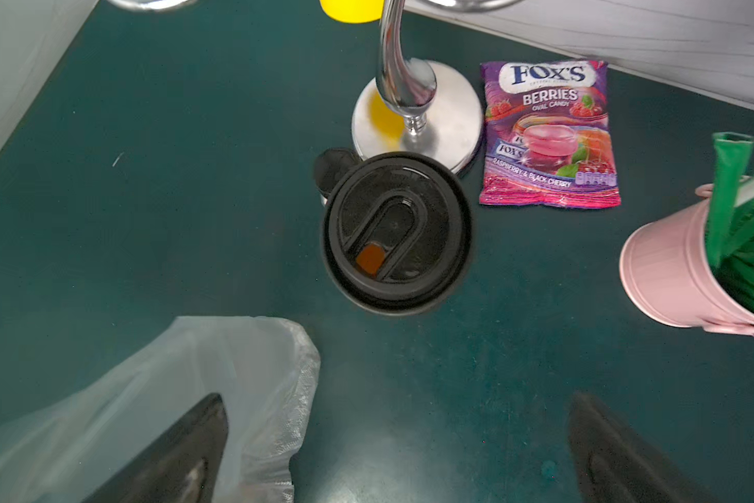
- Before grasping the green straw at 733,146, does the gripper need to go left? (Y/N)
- N.
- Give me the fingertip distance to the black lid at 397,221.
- About 10.8 cm.
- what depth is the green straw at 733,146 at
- About 17.7 cm.
